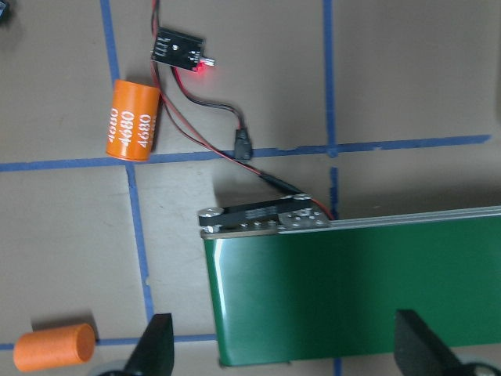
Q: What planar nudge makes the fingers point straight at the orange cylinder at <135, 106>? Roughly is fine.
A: Move the gripper 13 centimetres left and 12 centimetres up.
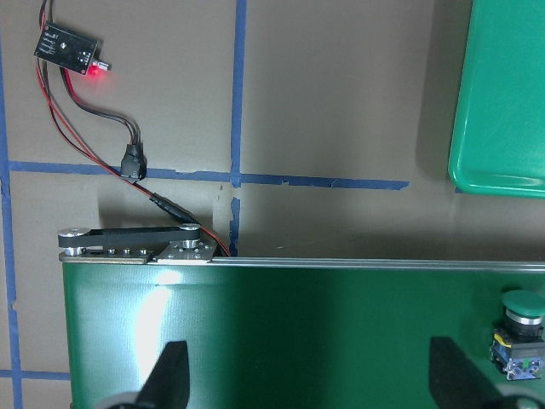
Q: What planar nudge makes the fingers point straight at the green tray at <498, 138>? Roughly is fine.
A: Move the gripper 22 centimetres right and 10 centimetres up.
